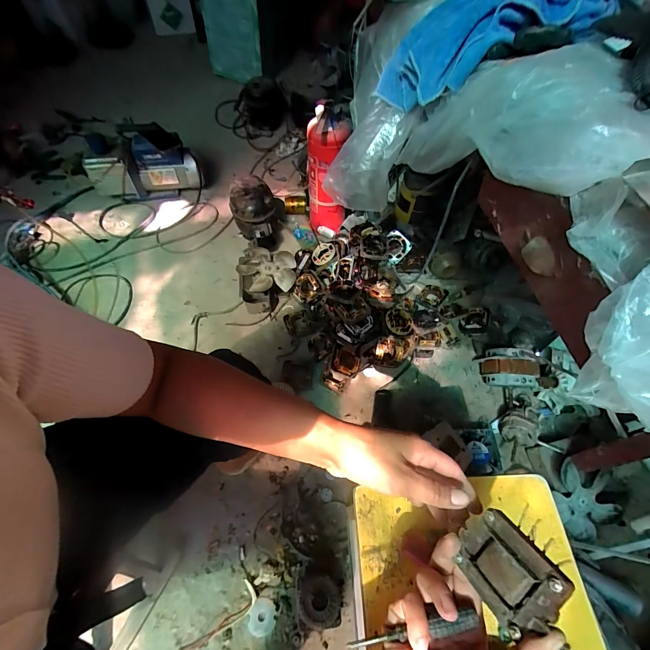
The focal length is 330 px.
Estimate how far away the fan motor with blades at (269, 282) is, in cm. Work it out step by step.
Opposite edges: (258, 246), (258, 314)
Real size ≈ 21.5 cm
Size in pixels = 314 - 246 = 68 px
Depth = focal length * real size / size in pixels = 330 * 21.5 / 68 = 104.3 cm
